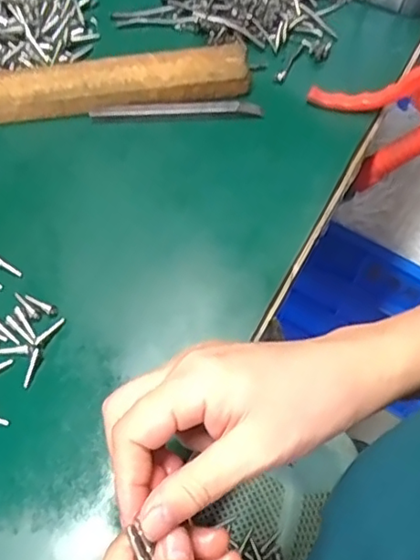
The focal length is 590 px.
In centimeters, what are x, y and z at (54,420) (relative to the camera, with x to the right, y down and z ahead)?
(-9.3, 8.4, 33.9)

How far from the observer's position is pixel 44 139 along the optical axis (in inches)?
16.94

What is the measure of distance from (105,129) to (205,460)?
272 millimetres

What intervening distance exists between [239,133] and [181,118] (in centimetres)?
4.3

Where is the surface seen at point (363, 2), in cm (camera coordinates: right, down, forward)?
(11.5, -20.4, 49.9)

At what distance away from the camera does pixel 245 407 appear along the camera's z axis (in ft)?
0.793

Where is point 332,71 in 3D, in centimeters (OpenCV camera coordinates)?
(8.9, -14.9, 47.6)

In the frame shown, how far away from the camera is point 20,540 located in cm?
30.5

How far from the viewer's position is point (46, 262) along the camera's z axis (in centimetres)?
38.6

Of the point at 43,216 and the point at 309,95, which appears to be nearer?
the point at 43,216

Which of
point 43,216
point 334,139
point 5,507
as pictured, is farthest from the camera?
point 334,139

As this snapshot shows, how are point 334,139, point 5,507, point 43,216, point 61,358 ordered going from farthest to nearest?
point 334,139 > point 43,216 > point 61,358 > point 5,507

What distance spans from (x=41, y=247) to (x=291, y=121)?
0.652 feet

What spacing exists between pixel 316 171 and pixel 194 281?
4.70 inches

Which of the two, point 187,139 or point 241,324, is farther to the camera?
point 187,139

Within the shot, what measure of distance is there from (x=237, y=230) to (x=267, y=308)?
0.197 feet

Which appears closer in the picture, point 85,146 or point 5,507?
point 5,507

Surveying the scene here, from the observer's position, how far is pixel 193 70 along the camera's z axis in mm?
446

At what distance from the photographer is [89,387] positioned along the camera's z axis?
0.350 meters

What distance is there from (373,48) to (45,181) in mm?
269

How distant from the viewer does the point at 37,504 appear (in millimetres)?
315

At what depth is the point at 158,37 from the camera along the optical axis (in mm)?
481

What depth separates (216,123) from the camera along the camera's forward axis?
442mm
